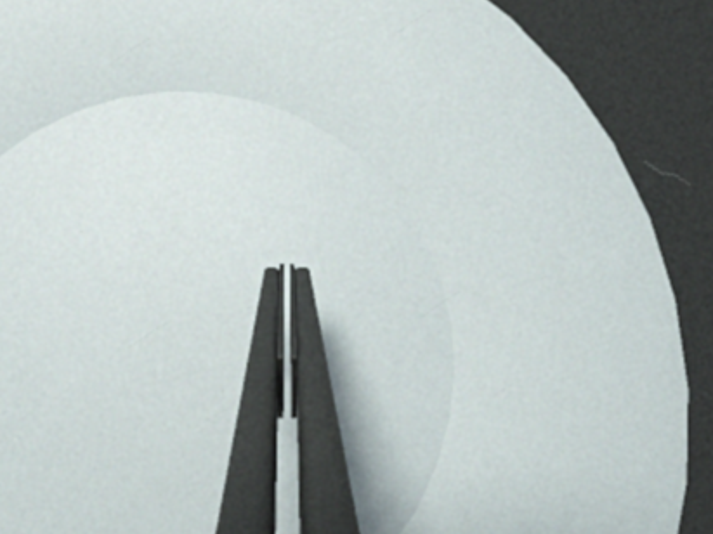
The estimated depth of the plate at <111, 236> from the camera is 108 millimetres.
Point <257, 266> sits 114 millimetres from the camera.
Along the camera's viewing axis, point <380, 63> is 120 millimetres out.
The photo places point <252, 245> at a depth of 114 millimetres.
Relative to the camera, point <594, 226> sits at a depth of 122 millimetres.
